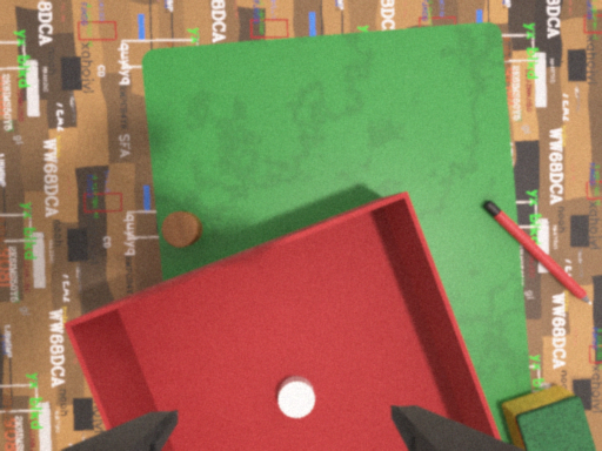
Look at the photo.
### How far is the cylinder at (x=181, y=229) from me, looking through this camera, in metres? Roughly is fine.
roughly 0.34 metres

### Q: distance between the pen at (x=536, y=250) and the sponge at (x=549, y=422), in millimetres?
roughly 149 millimetres

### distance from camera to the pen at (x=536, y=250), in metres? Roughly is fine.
roughly 0.36 metres

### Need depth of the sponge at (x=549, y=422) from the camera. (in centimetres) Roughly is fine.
roughly 35 centimetres

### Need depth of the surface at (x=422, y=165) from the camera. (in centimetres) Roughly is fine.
roughly 37 centimetres

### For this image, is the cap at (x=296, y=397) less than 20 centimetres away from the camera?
nope

